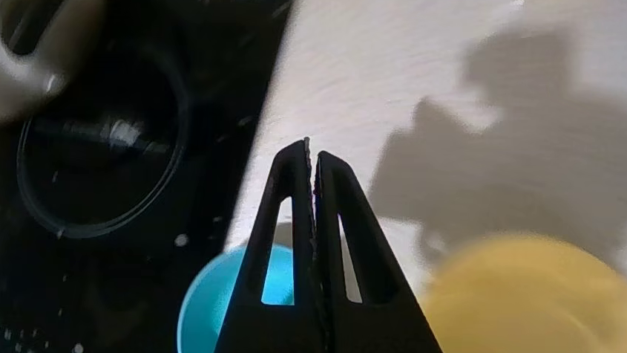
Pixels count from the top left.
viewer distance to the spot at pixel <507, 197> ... 13.2 inches
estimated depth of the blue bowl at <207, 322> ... 12.5 inches
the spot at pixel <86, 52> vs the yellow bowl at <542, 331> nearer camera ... The yellow bowl at <542, 331>
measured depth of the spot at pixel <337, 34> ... 15.4 inches
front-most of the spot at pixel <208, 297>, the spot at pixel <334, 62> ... The spot at pixel <208, 297>
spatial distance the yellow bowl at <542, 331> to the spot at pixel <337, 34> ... 10.0 inches
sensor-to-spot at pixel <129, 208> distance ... 15.7 inches
